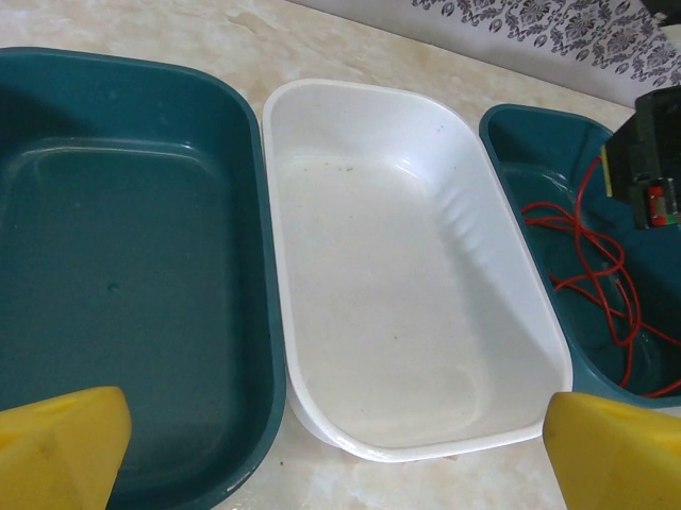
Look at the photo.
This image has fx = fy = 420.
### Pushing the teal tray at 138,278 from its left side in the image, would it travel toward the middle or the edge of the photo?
The middle

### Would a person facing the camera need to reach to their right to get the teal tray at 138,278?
Yes

